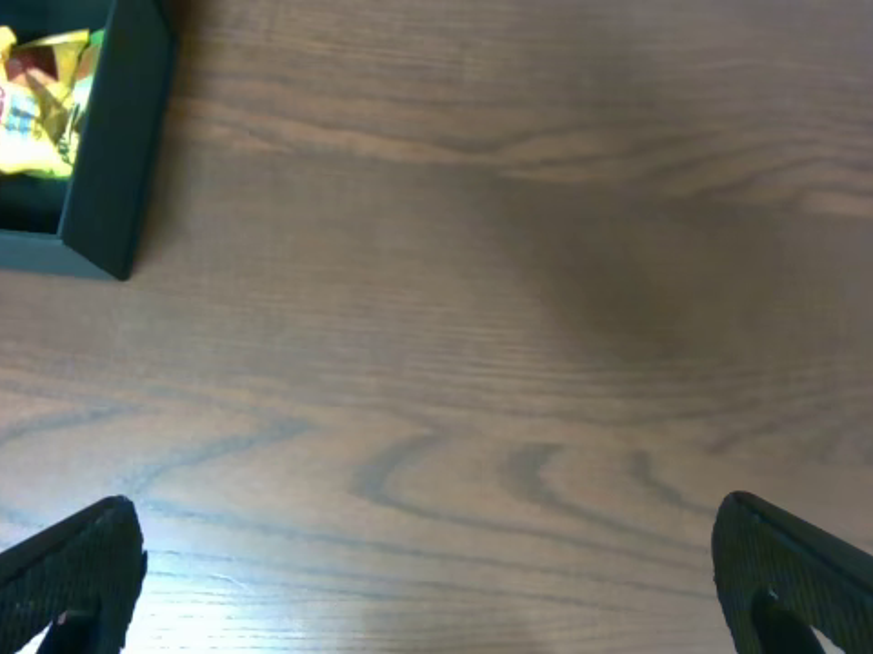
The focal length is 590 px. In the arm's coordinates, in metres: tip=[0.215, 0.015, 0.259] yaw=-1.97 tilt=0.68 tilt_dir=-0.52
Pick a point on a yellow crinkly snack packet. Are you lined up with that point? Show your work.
Yellow crinkly snack packet: at (30, 100)
Going straight down, the gripper lands at: (377, 491)
Gap right in the picture ≈ -0.213 m
Gap up in the picture ≈ 0.224 m
Picture right, in the arm's axes = (cos(yaw), sin(yaw)) = (cos(-1.97), sin(-1.97)) = (-0.389, -0.921)
Picture up, in the arm's axes = (-sin(yaw), cos(yaw)) = (0.921, -0.389)
Move = gap right × picture right + gap up × picture up = -0.213 × (-0.389, -0.921) + 0.224 × (0.921, -0.389) = (0.289, 0.109) m
New position = tip + move = (0.215, 0.015) + (0.289, 0.109) = (0.504, 0.124) m
Length of the move = √(0.289² + 0.109²) = 0.309 m
Lined up (within 0.02 m)? 0.309 ≥ 0.02, so no
